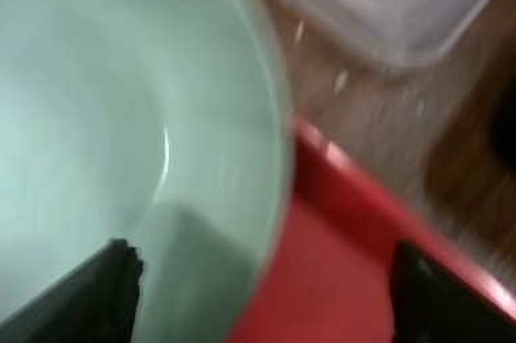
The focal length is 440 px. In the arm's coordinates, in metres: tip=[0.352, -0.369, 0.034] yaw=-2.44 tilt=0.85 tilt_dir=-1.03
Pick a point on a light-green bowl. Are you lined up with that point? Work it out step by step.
Light-green bowl: pixel (58, 99)
Spot straight below the gripper: (238, 267)
Error right in the image ≈ -0.054 m
Error up in the image ≈ 0.043 m
Image right, in the arm's axes = (cos(yaw), sin(yaw)) = (cos(-2.44), sin(-2.44)) = (-0.764, -0.645)
Image up, in the arm's axes = (-sin(yaw), cos(yaw)) = (0.645, -0.764)
Move = error right * image right + error up * image up = -0.054 * (-0.764, -0.645) + 0.043 * (0.645, -0.764) = (0.069, 0.002) m
Goal = tip + move = (0.352, -0.369) + (0.069, 0.002) = (0.421, -0.367) m
Distance to move = sqrt(0.069^2 + 0.002^2) = 0.069 m
Lined up (within 0.02 m)? 0.069 >= 0.02, so no
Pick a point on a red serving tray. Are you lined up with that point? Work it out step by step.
Red serving tray: pixel (320, 307)
Spot straight below the gripper: (238, 267)
Error right in the image ≈ 0.026 m
Error up in the image ≈ -0.011 m
Image right, in the arm's axes = (cos(yaw), sin(yaw)) = (cos(-2.44), sin(-2.44)) = (-0.764, -0.645)
Image up, in the arm's axes = (-sin(yaw), cos(yaw)) = (0.645, -0.764)
Move = error right * image right + error up * image up = 0.026 * (-0.764, -0.645) + (-0.011) * (0.645, -0.764) = (-0.027, -0.008) m
Goal = tip + move = (0.352, -0.369) + (-0.027, -0.008) = (0.325, -0.377) m
Distance to move = sqrt((-0.027)^2 + (-0.008)^2) = 0.028 m
Lined up (within 0.02 m)? 0.028 >= 0.02, so no
